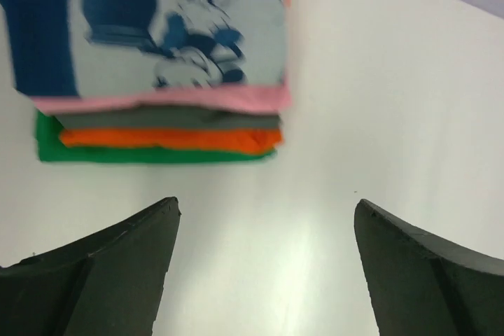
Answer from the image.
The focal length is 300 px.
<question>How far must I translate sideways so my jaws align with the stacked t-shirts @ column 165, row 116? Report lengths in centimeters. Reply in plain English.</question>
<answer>The lateral move that lines the hand up with the stacked t-shirts @ column 165, row 116 is 9.0 cm left.</answer>
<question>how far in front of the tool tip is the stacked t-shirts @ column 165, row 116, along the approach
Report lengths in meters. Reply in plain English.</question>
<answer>For the fingertips to be even with the stacked t-shirts @ column 165, row 116, the arm must advance 0.132 m.</answer>
